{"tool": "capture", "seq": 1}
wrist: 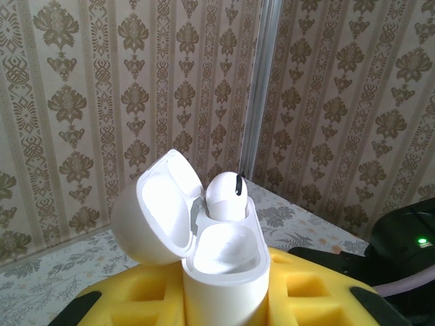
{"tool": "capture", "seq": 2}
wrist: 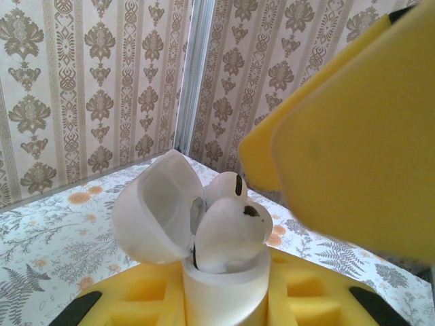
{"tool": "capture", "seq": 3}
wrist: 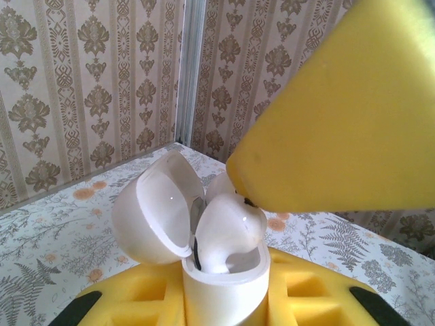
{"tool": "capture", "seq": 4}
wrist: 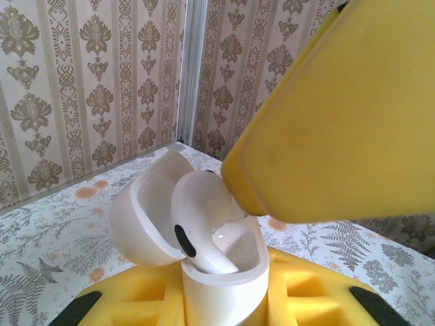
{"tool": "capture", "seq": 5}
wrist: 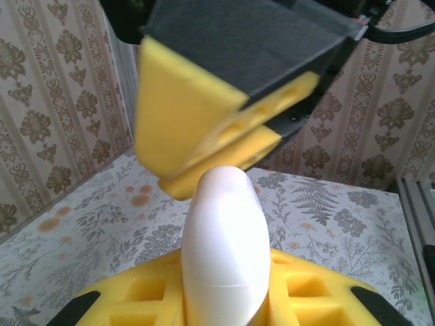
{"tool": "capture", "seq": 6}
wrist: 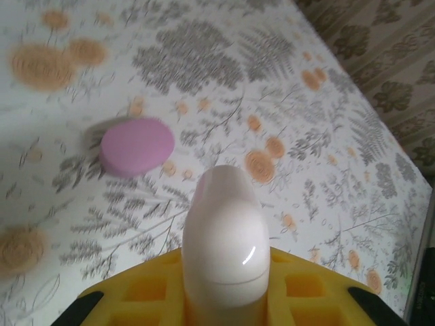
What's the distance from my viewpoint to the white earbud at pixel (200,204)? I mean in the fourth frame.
about 6.4 cm

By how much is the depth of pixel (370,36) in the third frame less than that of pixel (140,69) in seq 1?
55.1 cm

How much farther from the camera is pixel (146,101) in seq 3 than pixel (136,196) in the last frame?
50.4 cm

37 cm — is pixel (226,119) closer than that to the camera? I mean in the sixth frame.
yes

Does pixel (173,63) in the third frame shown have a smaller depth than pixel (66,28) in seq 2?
no

